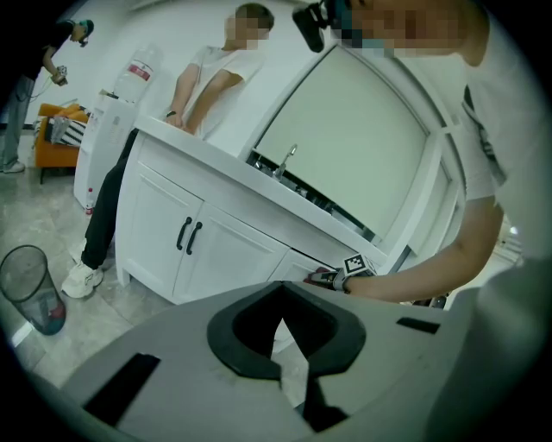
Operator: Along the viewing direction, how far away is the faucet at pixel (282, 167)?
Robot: 0.643 m
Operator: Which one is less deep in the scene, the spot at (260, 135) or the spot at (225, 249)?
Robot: the spot at (225, 249)
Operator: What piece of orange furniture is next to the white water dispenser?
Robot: A chair
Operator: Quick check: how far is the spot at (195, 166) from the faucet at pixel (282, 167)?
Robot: 0.434 m
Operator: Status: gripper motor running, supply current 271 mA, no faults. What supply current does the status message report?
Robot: 271 mA
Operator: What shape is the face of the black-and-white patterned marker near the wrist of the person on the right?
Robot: The marker's face is square.
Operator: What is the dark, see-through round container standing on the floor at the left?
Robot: It is a wastebasket.
